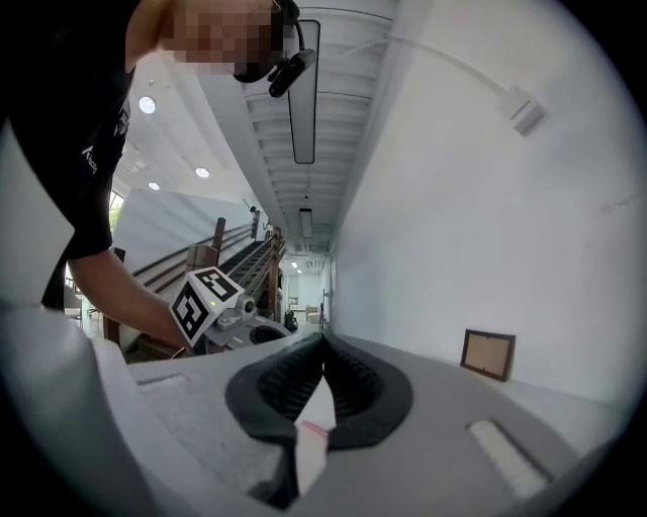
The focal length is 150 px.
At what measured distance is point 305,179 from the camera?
87.23 inches

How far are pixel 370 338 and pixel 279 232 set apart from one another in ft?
9.349

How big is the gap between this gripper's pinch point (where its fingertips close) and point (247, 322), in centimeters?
14.9

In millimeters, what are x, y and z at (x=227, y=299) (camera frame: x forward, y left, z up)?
(177, 128, -56)

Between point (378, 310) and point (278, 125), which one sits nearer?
point (378, 310)

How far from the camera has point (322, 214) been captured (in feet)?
10.858

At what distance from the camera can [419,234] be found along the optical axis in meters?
0.645

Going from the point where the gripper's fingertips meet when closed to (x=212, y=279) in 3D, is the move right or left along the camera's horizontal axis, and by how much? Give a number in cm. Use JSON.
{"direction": "left", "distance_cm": 14.6}

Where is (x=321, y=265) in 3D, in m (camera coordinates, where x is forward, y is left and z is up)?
(4.557, 0.096, -0.253)

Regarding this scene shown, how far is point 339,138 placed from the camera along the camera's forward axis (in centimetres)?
153.0

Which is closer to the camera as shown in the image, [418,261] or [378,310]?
[418,261]

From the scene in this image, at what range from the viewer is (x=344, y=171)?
204.9 centimetres

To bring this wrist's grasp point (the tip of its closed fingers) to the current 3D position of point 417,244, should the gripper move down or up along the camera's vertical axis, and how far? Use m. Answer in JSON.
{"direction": "up", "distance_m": 0.109}

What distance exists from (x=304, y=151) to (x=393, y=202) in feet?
3.345

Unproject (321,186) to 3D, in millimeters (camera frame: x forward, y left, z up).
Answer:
(2396, 53, 1169)

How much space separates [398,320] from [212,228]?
394.3 centimetres

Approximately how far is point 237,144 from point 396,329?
217.5 cm

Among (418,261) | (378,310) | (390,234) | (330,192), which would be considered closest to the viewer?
(418,261)

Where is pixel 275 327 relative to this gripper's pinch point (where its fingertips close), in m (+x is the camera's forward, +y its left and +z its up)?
(0.123, 0.074, -0.063)

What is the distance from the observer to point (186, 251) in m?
2.168

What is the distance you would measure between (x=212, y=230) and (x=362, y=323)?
3.649 metres

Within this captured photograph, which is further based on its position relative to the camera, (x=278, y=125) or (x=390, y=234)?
(x=278, y=125)

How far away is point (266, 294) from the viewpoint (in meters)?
2.780

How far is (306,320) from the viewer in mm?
4039

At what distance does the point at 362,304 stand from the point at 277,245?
2287 millimetres

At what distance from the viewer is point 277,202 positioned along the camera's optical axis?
266.0 cm

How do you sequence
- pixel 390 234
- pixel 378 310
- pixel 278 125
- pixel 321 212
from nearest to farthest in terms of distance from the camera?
pixel 390 234 < pixel 378 310 < pixel 278 125 < pixel 321 212
